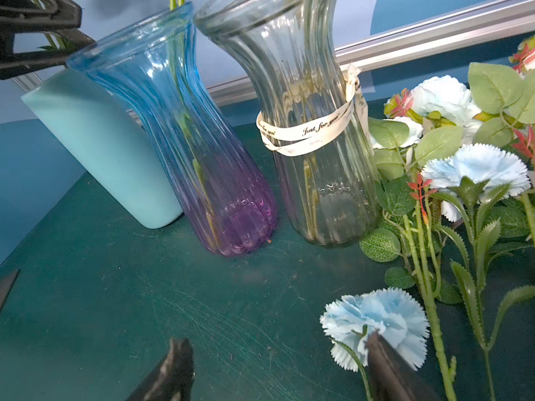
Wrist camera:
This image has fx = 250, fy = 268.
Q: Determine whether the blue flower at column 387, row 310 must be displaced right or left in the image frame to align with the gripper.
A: left
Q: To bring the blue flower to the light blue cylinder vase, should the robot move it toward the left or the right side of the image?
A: left
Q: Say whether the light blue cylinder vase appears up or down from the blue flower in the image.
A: up
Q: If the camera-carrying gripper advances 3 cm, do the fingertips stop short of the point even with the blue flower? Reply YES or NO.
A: YES
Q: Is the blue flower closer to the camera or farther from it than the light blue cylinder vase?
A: closer
